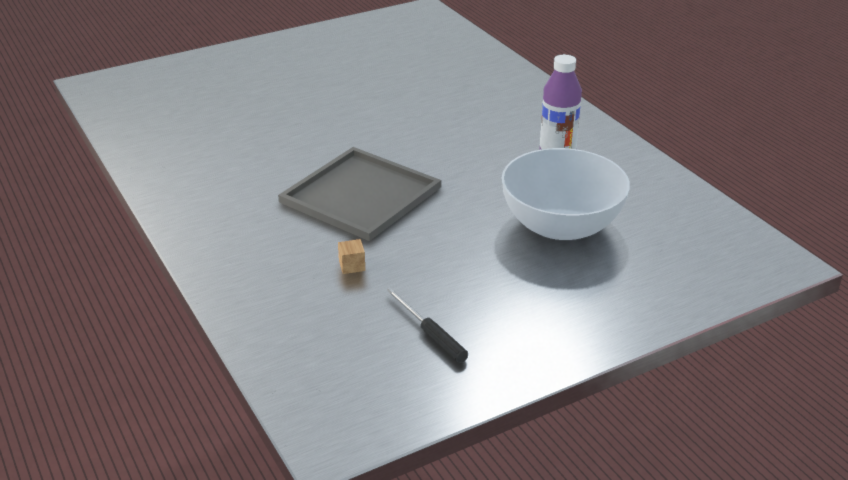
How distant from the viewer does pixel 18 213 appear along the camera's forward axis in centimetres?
292.5

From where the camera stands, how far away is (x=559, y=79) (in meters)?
1.48

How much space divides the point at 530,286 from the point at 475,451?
969 mm

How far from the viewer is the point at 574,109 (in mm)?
1495

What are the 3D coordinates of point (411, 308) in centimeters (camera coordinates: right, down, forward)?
(-1.5, 8.1, 124.8)

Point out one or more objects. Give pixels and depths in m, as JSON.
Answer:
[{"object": "bowl", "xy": [564, 192], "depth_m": 1.449}, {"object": "bottle", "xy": [561, 106], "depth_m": 1.487}]

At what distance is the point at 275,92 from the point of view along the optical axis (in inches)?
68.01

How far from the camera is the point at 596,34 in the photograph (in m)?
3.89

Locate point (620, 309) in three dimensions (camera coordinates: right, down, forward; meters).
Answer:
(0.235, 0.083, 1.263)

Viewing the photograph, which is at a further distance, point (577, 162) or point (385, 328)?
point (577, 162)

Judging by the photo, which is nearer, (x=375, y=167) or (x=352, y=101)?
(x=375, y=167)

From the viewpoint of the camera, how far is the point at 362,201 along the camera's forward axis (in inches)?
57.21

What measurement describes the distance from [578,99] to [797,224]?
1.60 m

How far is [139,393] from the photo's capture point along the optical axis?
2335 mm

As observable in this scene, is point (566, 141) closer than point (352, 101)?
Yes

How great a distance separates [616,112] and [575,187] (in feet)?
6.64

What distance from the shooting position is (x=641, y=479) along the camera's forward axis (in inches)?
83.76

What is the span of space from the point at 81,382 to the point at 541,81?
127.9 centimetres
